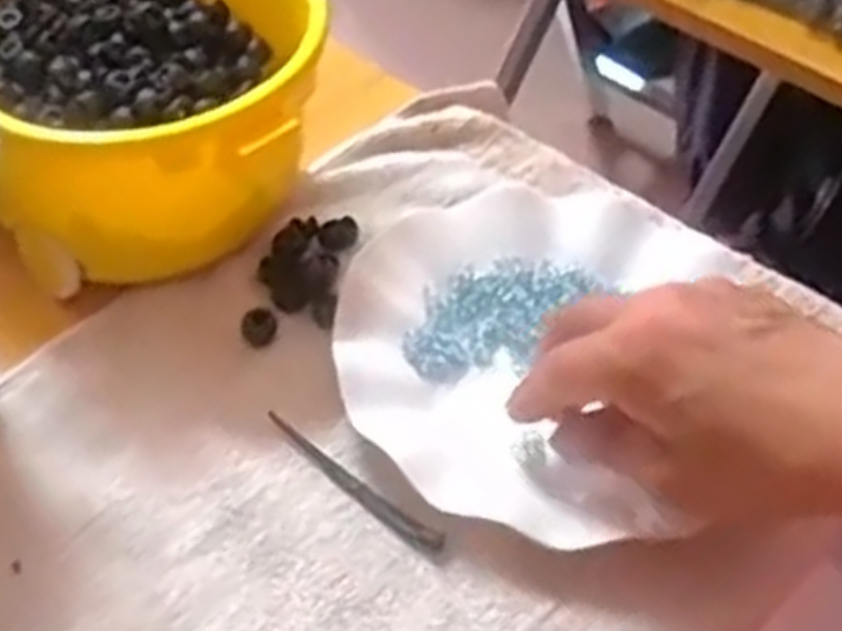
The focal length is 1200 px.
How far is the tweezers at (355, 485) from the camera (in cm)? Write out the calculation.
Edge pixels: (269, 418), (444, 546)
True size parallel to the image plane: about 8.6 cm
Size in pixels = sqrt((444 - 269)^2 + (546 - 418)^2) = 217 px
Distance from the camera = focal length * true size / size in pixels = 1200 * 8.6 / 217 = 47.6 cm
